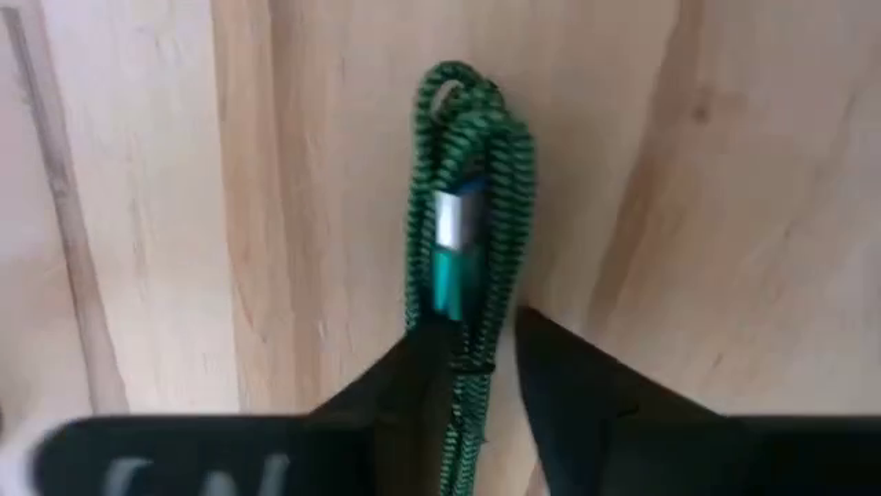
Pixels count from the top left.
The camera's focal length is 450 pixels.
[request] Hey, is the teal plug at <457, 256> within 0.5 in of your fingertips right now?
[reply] nope
